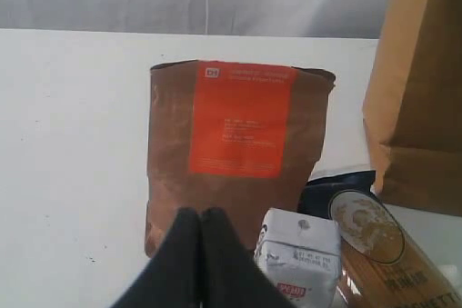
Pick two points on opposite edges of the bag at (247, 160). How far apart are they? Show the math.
Physical size ~ 11.8 cm
Opposite edges: (148, 156), (314, 163)
Size in pixels = sqrt((314 - 148)**2 + (163 - 156)**2) = 166 px
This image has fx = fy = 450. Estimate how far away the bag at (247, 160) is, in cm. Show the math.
Depth = focal length * physical size / size in pixels = 450 * 11.8 / 166 = 32.0 cm
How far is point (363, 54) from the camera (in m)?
0.715
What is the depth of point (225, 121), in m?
0.306
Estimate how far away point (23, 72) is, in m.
0.616
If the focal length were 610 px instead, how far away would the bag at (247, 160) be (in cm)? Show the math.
Depth = focal length * physical size / size in pixels = 610 * 11.8 / 166 = 43.4 cm
